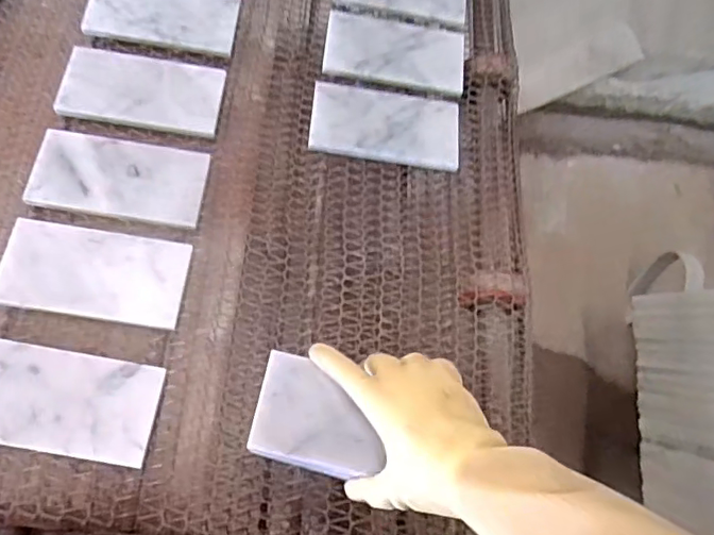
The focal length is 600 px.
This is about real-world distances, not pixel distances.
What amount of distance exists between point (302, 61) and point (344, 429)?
16.52 inches

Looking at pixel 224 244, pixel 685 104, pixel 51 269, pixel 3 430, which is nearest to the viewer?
pixel 3 430

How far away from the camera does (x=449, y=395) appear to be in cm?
44.5

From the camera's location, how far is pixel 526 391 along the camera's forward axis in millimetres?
594

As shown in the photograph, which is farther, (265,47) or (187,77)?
(265,47)

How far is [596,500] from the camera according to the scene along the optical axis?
394 mm

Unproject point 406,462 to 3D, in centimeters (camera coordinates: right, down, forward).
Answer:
(3.4, 13.6, 42.4)

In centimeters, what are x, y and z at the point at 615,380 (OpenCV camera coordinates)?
(62.8, 27.4, 151.0)

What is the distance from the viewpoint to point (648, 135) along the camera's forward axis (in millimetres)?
2087

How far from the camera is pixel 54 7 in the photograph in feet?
2.094

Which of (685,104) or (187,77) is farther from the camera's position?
(685,104)

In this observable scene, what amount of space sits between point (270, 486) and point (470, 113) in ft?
1.537

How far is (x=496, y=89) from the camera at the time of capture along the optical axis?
72.2cm

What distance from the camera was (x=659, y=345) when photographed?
121.0 cm

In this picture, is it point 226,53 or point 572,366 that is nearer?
point 226,53

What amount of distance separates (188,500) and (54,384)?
142 mm

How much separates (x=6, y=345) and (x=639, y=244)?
169.6 cm

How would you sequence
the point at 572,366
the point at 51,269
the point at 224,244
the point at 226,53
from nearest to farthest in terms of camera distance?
1. the point at 51,269
2. the point at 224,244
3. the point at 226,53
4. the point at 572,366

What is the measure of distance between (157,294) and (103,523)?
7.22 inches

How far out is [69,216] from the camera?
558mm

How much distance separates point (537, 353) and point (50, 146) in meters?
1.171

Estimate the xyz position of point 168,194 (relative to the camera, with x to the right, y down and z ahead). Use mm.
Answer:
(-176, -69, 546)

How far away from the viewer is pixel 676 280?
1.540 meters
